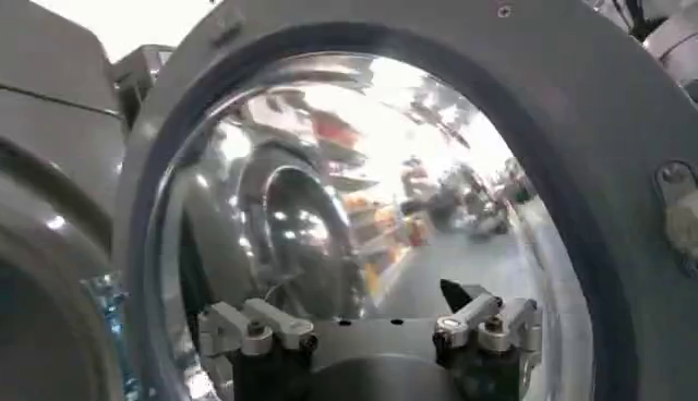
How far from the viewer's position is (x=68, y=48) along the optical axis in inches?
19.13

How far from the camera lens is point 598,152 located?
0.143 meters

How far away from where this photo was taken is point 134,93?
0.592m

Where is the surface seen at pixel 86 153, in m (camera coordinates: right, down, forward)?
(-0.324, -0.060, 0.445)

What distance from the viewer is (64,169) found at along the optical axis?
40.7 centimetres

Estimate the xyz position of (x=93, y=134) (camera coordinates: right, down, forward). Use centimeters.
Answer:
(-33.1, -8.7, 46.6)

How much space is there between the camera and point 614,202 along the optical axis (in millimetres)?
141

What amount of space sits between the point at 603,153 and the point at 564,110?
0.023m

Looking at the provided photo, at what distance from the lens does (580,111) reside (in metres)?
0.144

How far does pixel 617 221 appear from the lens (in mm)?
141

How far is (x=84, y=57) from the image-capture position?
50.2cm

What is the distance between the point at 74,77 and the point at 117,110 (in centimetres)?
6.1

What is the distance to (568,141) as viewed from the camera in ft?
0.474

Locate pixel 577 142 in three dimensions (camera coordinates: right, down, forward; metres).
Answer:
(0.093, -0.024, 0.144)
